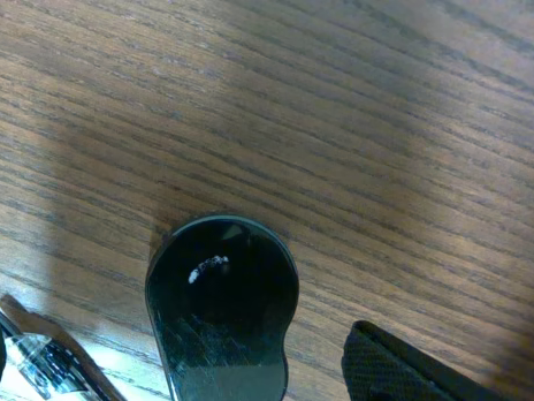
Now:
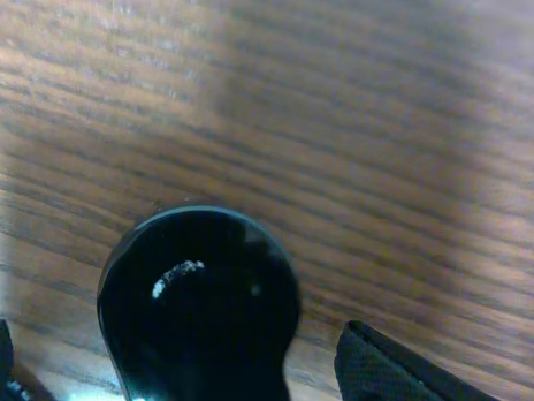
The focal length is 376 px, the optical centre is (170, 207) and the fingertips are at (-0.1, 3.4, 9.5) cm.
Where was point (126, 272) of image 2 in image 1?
[167, 264]
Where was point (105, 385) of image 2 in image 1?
[139, 355]
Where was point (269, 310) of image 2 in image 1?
[275, 298]
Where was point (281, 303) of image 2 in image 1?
[284, 293]
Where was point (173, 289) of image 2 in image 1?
[204, 277]
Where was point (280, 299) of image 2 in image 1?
[283, 290]
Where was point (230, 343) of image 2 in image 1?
[244, 321]
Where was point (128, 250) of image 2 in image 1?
[168, 248]
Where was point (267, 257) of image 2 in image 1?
[276, 256]
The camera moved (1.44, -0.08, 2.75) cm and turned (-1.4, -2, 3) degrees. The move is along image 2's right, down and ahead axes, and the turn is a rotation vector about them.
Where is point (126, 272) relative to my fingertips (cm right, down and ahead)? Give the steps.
Match in image 1: (167, 264)
Lens distortion: small
With the camera's turn undone = (167, 264) rotated by (1.4, 2, -3) degrees = (183, 254)
Disparity in x = 183 − 126 = 57 px
Pixels from centre = 183 − 170 = 13 px
Depth = (focal length × move right − pixels from centre × move ahead) ÷ disparity = (376 × 1.44 − 13 × 2.75) ÷ 57 = (541.44 − 35.75) ÷ 57 = 505.69 ÷ 57 = 8.9 cm
Right of the camera = (x − centre x) × depth ÷ focal length = (126 − 170) × 8.9 ÷ 376 = -1.0 cm
Down from the camera = (y − centre y) × depth ÷ focal length = (272 − 207) × 8.9 ÷ 376 = 1.5 cm
From the fingertips = (right, down, depth) − fingertips = (-1.0, 1.5, 8.9) − (-0.1, 3.4, 9.5) = (-0.9, -1.9, -0.6) cm
If I closed now, would that point be between the fingertips? no
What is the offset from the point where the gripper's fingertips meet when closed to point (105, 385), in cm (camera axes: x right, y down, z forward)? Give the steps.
Match in image 1: (139, 355)
Lens distortion: small
With the camera's turn undone = (139, 355) rotated by (1.4, 2, -3) degrees = (160, 345)
Disparity in x = 160 − 105 = 55 px
Pixels from centre = 160 − 170 = -10 px
Depth = (focal length × move right − pixels from centre × move ahead) ÷ disparity = (376 × 1.44 − (-10) × 2.75) ÷ 55 = (541.44 − (-27.5)) ÷ 55 = 568.94 ÷ 55 = 10.3 cm
Right of the camera = (x − centre x) × depth ÷ focal length = (105 − 170) × 10.3 ÷ 376 = -1.8 cm
Down from the camera = (y − centre y) × depth ÷ focal length = (385 − 207) × 10.3 ÷ 376 = 4.9 cm
From the fingertips = (right, down, depth) − fingertips = (-1.8, 4.9, 10.3) − (-0.1, 3.4, 9.5) = (-1.7, 1.5, 0.8) cm
If I closed now, would that point be between the fingertips? maybe
